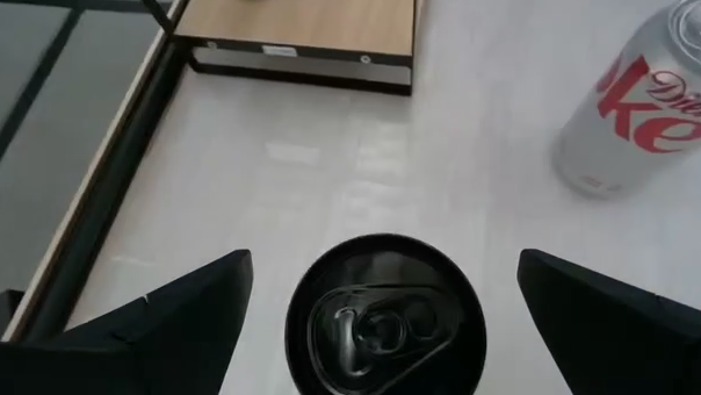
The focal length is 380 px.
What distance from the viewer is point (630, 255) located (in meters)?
0.25

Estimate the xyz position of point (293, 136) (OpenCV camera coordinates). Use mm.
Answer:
(-49, -52, 320)

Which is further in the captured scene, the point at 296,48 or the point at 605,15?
the point at 605,15

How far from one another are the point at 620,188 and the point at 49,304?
1.363ft

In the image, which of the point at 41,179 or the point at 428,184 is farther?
the point at 41,179

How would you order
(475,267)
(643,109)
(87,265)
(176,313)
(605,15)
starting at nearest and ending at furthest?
1. (176,313)
2. (643,109)
3. (475,267)
4. (87,265)
5. (605,15)

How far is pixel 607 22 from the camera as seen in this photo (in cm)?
32.8

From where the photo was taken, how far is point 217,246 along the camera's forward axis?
0.29 metres

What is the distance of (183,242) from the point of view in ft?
0.96

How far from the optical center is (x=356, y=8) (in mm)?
302

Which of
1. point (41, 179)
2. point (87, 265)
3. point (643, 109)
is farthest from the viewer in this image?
point (41, 179)

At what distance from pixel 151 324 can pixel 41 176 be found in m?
1.57

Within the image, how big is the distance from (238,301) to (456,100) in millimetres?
272

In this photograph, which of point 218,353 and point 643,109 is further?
point 643,109

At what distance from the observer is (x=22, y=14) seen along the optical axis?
1.65 m

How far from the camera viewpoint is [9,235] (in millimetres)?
1179

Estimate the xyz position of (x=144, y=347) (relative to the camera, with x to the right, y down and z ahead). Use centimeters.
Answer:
(-3.3, 2.4, 6.0)

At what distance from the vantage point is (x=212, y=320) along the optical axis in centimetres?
8.2

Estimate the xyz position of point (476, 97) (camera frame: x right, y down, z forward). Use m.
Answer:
(0.105, -0.084, 0.315)

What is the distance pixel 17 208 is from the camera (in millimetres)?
1220

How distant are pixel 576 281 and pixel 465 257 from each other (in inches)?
7.35

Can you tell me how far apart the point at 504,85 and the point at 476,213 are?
0.390 ft

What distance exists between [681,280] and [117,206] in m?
0.42
